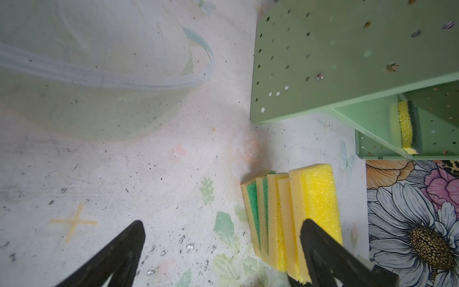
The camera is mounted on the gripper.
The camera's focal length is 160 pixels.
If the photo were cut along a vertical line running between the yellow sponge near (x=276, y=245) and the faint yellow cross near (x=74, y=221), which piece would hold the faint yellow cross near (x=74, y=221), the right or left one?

Left.

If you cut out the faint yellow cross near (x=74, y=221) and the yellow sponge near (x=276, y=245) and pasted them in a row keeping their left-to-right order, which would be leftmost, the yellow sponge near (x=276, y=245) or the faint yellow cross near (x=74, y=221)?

The faint yellow cross.

